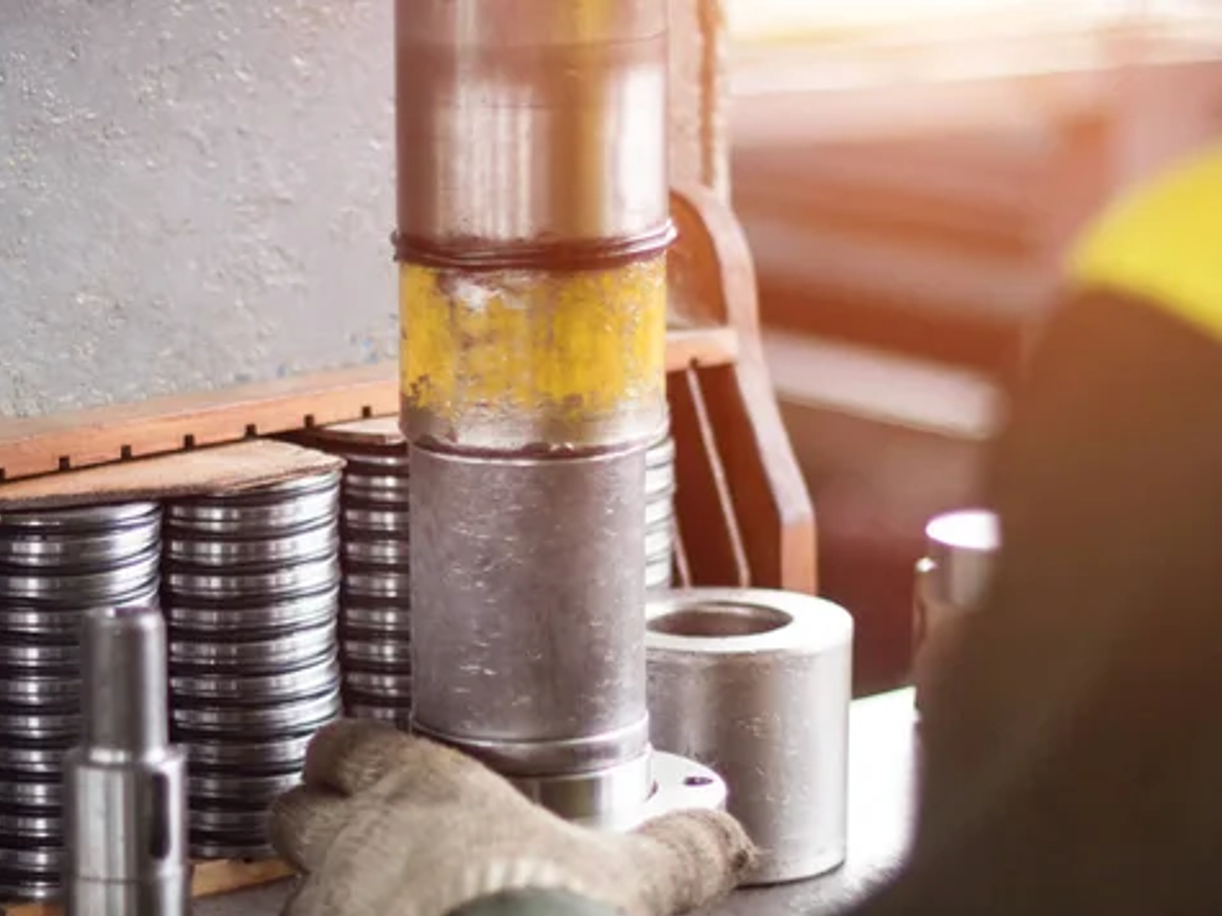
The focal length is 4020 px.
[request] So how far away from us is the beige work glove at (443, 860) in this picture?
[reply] 1.42 meters
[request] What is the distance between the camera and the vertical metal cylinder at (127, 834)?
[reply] 1.45 meters
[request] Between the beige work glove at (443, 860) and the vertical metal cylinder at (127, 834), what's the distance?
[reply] 0.12 meters
